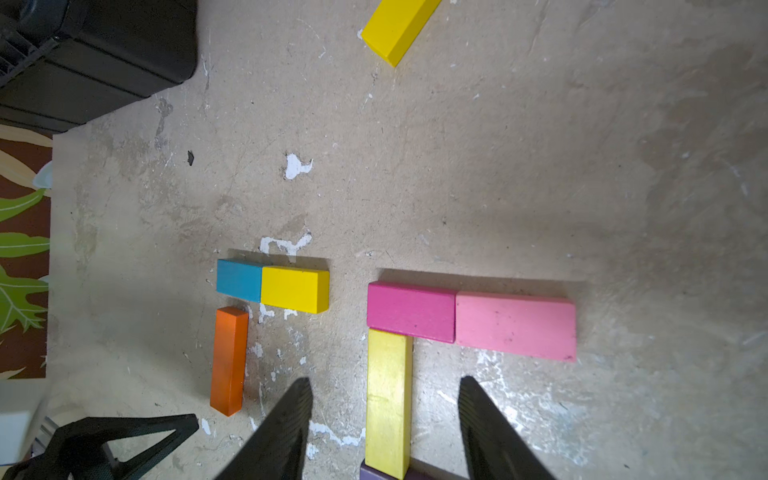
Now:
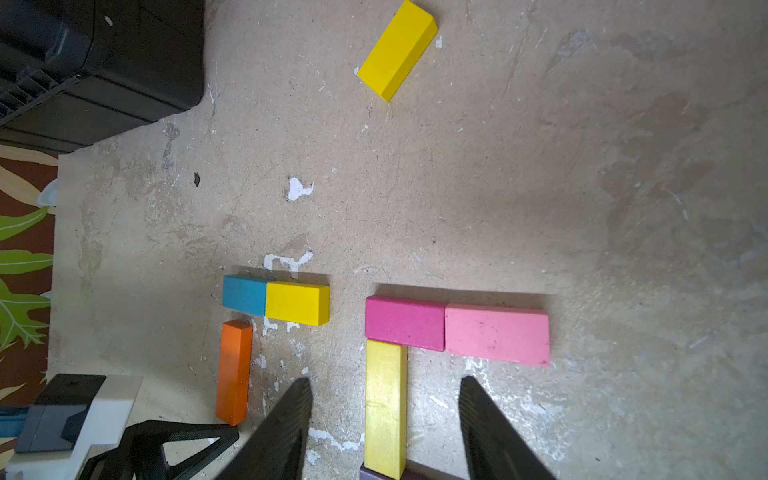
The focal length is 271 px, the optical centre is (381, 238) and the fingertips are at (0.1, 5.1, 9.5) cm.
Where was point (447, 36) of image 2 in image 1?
out of view
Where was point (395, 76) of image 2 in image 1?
[403, 37]
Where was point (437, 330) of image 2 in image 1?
[447, 320]
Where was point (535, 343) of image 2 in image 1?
[558, 336]
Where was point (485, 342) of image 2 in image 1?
[501, 334]
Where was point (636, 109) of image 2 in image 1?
[687, 65]
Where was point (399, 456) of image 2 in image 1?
[403, 454]
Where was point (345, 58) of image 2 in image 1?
[348, 20]
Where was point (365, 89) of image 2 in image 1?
[369, 54]
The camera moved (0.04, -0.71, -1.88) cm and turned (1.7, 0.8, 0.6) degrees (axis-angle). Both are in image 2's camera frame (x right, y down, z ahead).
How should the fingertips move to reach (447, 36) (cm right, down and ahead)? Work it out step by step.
Same point in image 1: out of view, so can't triangulate
Estimated depth: about 20.3 cm
Right of the camera: about 4.9 cm
Down from the camera: about -14.2 cm
From the fingertips = (right, down, depth) - fingertips = (4.9, -14.2, 20.3) - (0.1, 5.1, 9.5) = (4.8, -19.3, 10.8) cm
Would the fingertips close on that exact spot? no
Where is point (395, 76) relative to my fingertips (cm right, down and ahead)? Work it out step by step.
Same point in image 1: (403, 37)
Lens distortion: small
Without the rotation = (403, 37) rotated by (-1.7, -0.8, -0.6) degrees = (397, 49)
Disparity in y = 49 - 76 = -27 px
Pixels from centre = 49 - 238 = -189 px
Depth = (focal length * move down - pixels from centre * move ahead) / disparity = (271 * (-0.71) - (-189) * (-1.88)) / (-27) = (-192.41 - 355.32) / (-27) = -547.73 / (-27) = 20.3 cm
Right of the camera: about 1.1 cm
Down from the camera: about -11.3 cm
From the fingertips = (right, down, depth) - fingertips = (1.1, -11.3, 20.3) - (0.1, 5.1, 9.5) = (1.0, -16.4, 10.8) cm
Would the fingertips close on that exact spot? no
